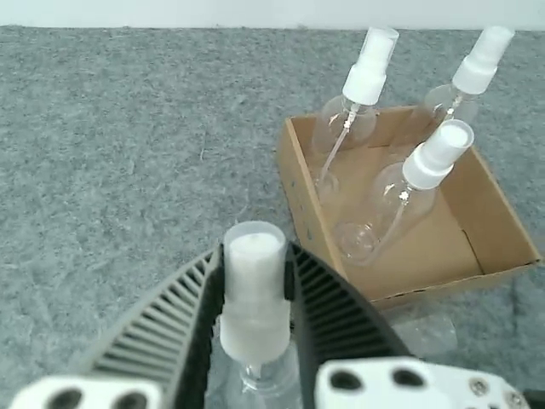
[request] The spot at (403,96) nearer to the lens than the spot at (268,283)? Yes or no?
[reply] No
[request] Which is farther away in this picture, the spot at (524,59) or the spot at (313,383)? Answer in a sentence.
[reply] Of the spot at (524,59) and the spot at (313,383), the more distant from the viewpoint is the spot at (524,59).
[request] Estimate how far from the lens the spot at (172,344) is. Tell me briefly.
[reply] The spot at (172,344) is at a depth of 8.5 cm.
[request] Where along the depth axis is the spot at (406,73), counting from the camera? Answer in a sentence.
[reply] The image puts the spot at (406,73) at a depth of 50.0 cm.
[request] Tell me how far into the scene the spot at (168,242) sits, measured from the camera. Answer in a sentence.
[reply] In this image, the depth of the spot at (168,242) is roughly 34.6 cm.
